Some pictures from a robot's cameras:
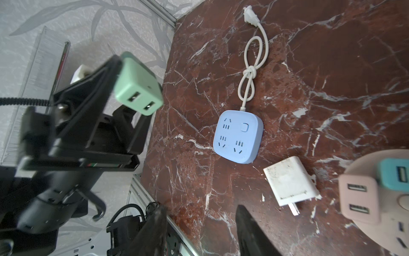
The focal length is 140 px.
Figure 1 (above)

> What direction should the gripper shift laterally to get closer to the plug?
Left
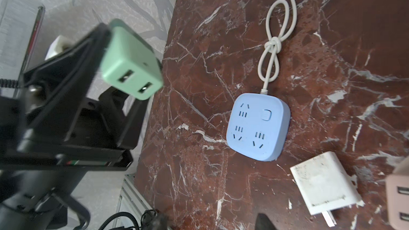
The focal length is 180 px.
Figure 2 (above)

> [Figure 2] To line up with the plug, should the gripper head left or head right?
Left
